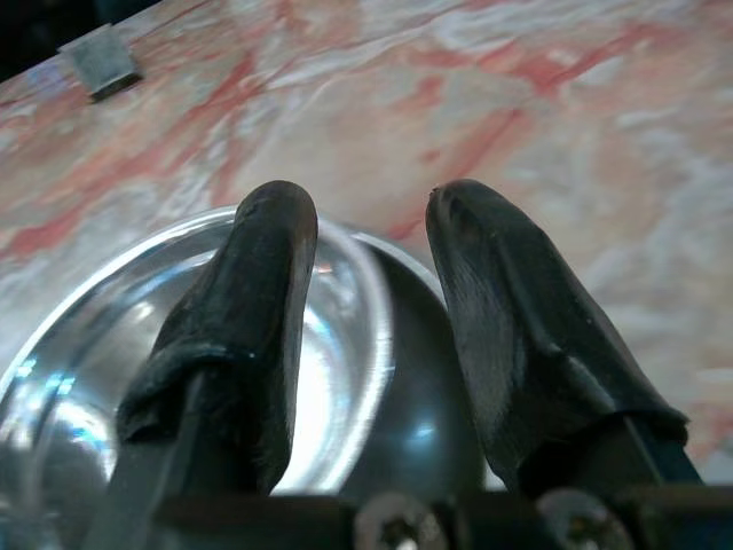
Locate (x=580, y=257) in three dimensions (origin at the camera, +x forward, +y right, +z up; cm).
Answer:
(19.9, 9.3, 0.4)

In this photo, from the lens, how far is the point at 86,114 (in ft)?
1.624

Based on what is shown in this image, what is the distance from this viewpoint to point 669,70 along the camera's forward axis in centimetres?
26.5

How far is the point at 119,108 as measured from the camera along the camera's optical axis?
478 mm

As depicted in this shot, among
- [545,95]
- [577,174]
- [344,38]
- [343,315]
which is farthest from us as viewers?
[344,38]

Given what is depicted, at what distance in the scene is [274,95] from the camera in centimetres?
38.8

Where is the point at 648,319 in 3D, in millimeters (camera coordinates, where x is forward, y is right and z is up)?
(171, 106, -19)

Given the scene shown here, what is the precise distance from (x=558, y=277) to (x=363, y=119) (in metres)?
0.280

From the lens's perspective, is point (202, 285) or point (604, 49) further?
point (604, 49)

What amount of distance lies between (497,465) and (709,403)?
11.7 centimetres

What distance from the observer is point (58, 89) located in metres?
0.586

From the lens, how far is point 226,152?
34.5 centimetres

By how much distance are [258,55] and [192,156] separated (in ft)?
0.552

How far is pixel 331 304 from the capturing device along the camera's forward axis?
16.2 centimetres

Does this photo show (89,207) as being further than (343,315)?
Yes

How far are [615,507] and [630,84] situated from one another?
0.278m

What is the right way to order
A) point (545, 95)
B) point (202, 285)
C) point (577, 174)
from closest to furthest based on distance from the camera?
1. point (202, 285)
2. point (577, 174)
3. point (545, 95)

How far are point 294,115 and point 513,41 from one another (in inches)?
6.66

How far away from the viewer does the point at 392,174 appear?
0.270m

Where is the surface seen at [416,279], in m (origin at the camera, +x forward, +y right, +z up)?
(0.181, 0.021, -0.005)

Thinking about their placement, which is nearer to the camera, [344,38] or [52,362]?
[52,362]

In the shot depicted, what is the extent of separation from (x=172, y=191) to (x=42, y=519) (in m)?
0.229

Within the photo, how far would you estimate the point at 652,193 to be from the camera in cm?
20.9
